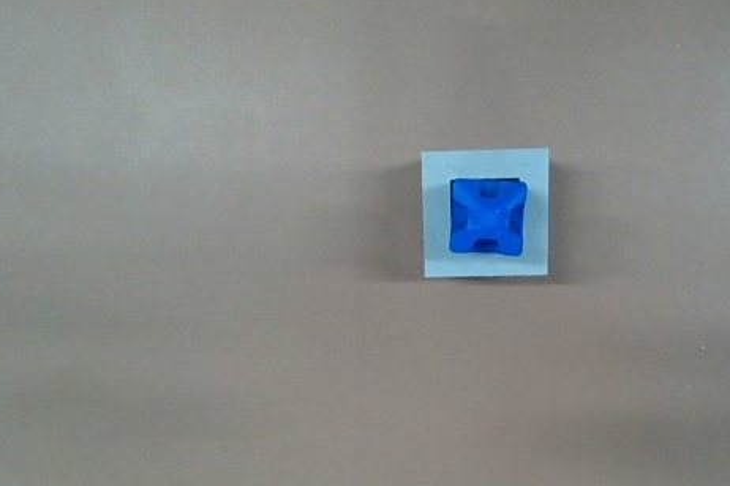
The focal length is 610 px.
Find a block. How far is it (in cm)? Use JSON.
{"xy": [484, 196], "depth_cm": 42.3}
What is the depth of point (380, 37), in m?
0.490
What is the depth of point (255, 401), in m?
0.563
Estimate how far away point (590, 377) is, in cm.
54.1
